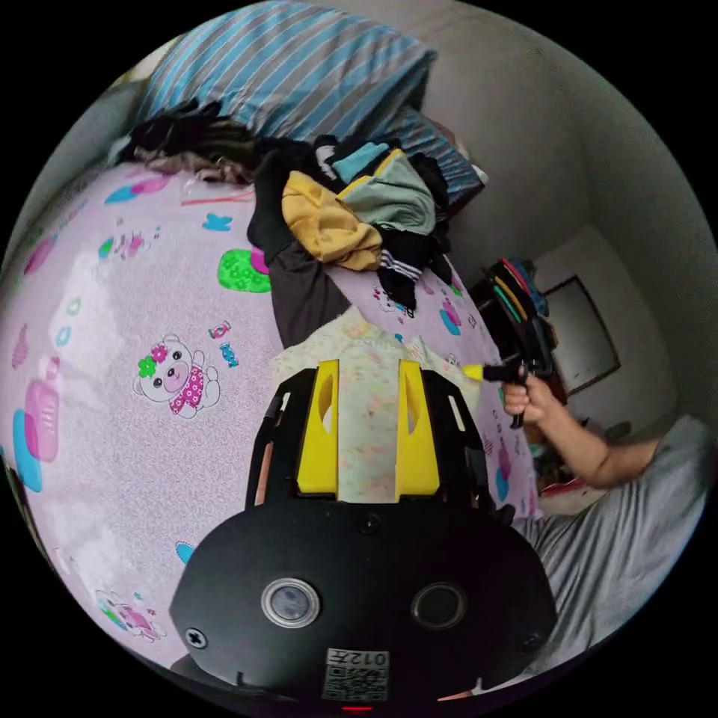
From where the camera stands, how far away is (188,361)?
9.95 inches

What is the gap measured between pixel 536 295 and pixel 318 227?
10.938ft

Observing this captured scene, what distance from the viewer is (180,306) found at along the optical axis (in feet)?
0.899

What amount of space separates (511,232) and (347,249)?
2868mm

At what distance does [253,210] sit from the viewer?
1.564 ft

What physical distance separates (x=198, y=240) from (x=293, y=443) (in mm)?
538

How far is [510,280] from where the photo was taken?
1.674m

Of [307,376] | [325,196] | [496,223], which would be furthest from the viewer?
[496,223]

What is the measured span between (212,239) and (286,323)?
31.0 centimetres

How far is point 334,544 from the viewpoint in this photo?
42 millimetres

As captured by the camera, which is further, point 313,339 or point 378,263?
point 378,263

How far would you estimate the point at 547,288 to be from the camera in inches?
102.08

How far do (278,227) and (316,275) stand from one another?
6.54 inches

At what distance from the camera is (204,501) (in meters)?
0.191

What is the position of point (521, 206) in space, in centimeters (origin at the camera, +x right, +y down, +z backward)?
(187.6, -187.5, -163.5)

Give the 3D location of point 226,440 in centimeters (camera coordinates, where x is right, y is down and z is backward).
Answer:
(-19.2, 10.8, -24.7)

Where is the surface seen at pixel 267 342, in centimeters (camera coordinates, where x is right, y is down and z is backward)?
(-17.3, -3.9, -35.3)

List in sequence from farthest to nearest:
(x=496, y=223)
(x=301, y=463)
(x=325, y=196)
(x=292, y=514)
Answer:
(x=496, y=223), (x=325, y=196), (x=301, y=463), (x=292, y=514)

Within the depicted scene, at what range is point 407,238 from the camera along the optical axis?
2.353 ft

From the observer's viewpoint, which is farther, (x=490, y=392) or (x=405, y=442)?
(x=490, y=392)

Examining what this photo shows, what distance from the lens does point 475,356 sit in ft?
2.917

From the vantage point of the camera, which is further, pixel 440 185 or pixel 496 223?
pixel 496 223

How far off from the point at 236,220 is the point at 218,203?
11.0 cm
